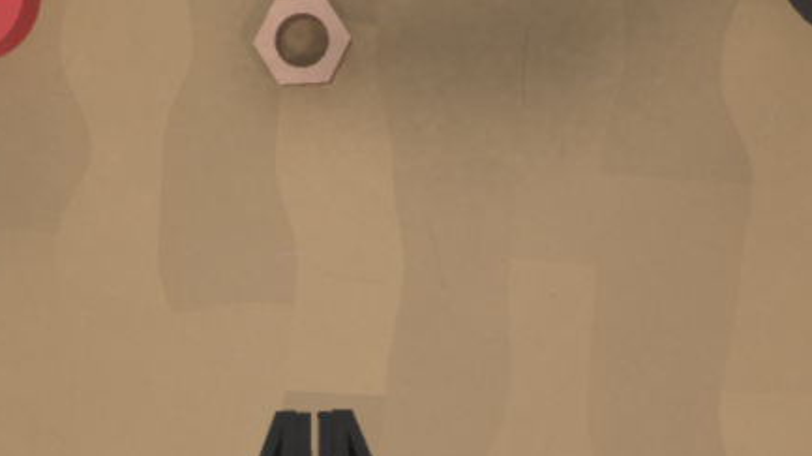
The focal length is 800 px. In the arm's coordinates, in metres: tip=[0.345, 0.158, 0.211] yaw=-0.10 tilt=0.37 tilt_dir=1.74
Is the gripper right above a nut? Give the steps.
Nut: at (276, 30)
Spot straight below the gripper: (362, 243)
Error right in the image ~ -0.036 m
Error up in the image ~ 0.100 m
Image right, in the arm's axes = (cos(yaw), sin(yaw)) = (cos(-0.10), sin(-0.10)) = (0.995, -0.100)
Image up, in the arm's axes = (-sin(yaw), cos(yaw)) = (0.100, 0.995)
Move = error right * image right + error up * image up = -0.036 * (0.995, -0.100) + 0.100 * (0.100, 0.995) = (-0.026, 0.103) m
New position = tip + move = (0.345, 0.158) + (-0.026, 0.103) = (0.319, 0.261) m
Distance to move = sqrt((-0.026)**2 + 0.103**2) = 0.106 m
Lined up (within 0.02 m)? 0.106 >= 0.02, so no
